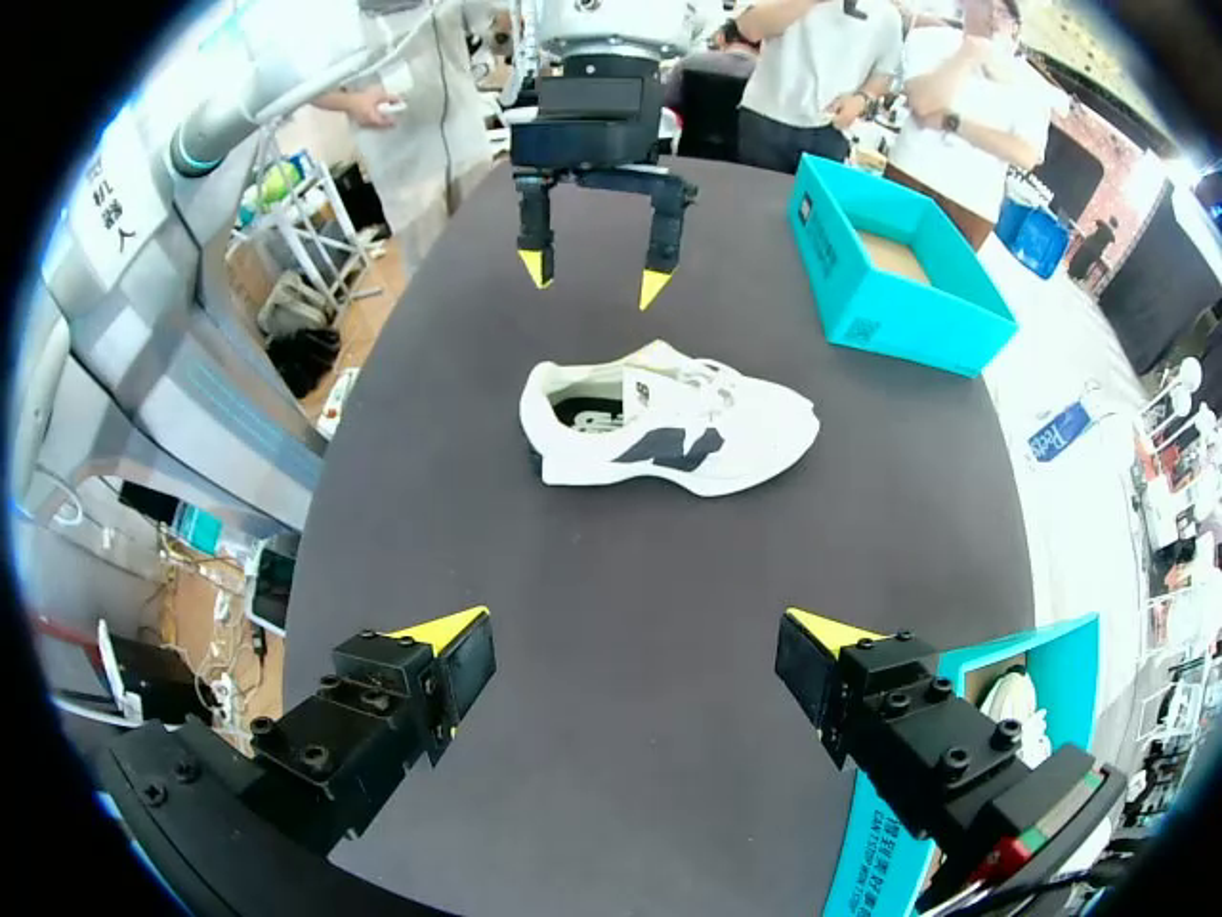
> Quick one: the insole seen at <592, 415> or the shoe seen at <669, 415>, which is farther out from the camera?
The insole
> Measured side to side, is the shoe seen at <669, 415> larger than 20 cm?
No
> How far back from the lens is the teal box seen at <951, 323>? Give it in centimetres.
39.6 cm
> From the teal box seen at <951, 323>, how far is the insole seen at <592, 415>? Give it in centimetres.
49.2 cm
